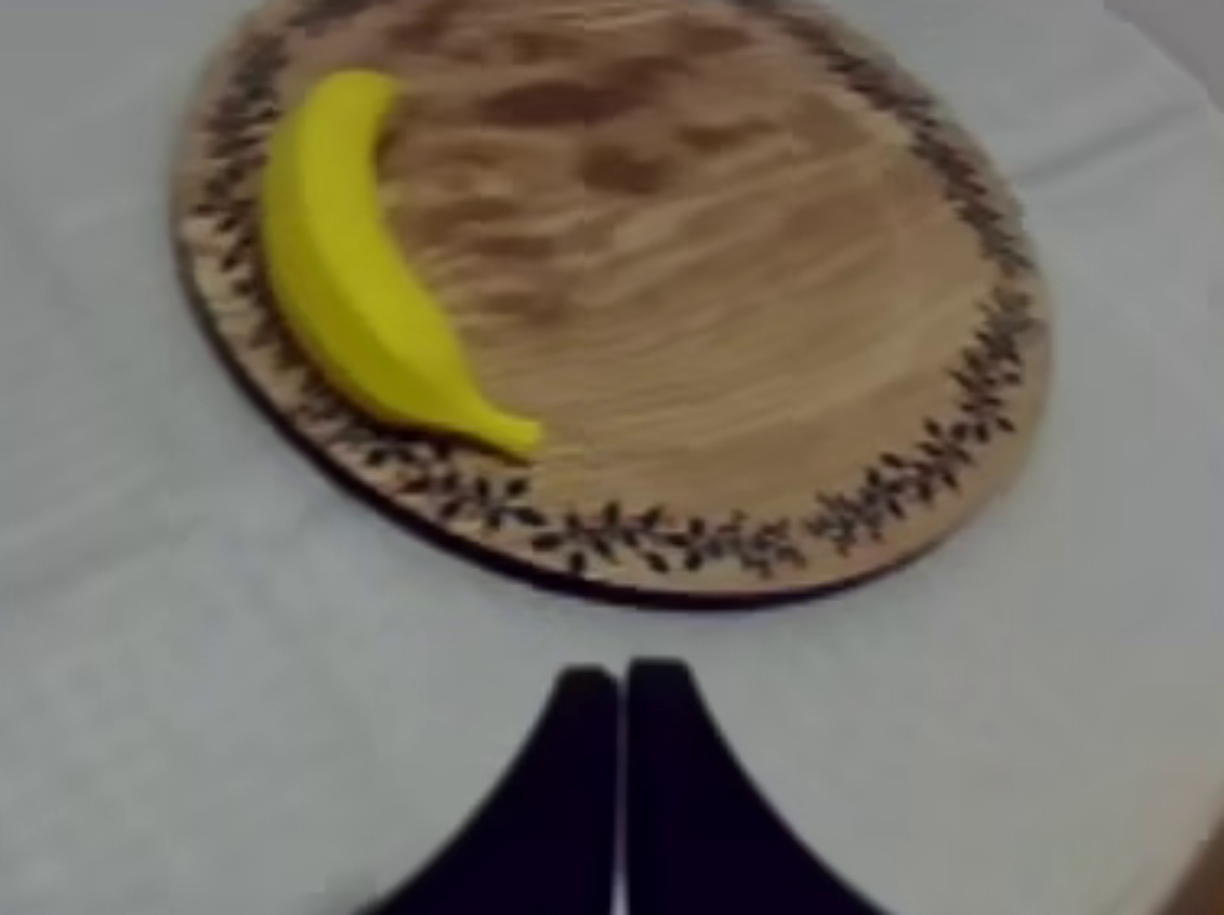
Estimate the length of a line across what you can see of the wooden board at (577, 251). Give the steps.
Actual span ≈ 29.4 cm
Opposite edges: (195, 108), (1034, 423)
Span in the image = sqrt((1034 - 195)^2 + (423 - 108)^2) = 896 px
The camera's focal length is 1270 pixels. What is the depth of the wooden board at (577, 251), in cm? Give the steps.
Distance from the camera = focal length * actual span / span in the image = 1270 * 29.4 / 896 = 41.7 cm
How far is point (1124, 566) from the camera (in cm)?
40.2
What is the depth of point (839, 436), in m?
0.385
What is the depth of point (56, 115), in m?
0.369
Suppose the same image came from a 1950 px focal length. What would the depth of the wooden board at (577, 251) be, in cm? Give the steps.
Distance from the camera = focal length * actual span / span in the image = 1950 * 29.4 / 896 = 64.0 cm
